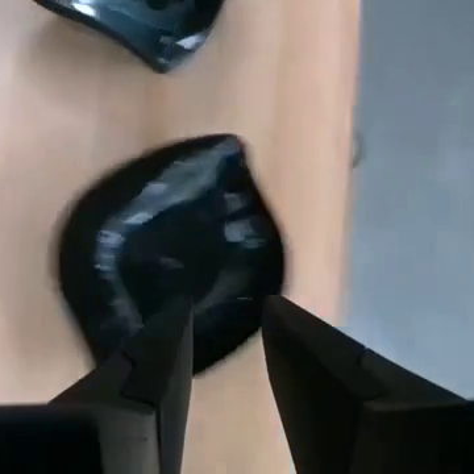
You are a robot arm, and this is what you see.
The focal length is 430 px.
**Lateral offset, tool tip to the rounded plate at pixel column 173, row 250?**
left by 1.8 centimeters

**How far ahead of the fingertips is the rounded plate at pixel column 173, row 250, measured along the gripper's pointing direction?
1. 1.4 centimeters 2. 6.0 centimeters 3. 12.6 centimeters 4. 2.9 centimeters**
2. 6.0 centimeters

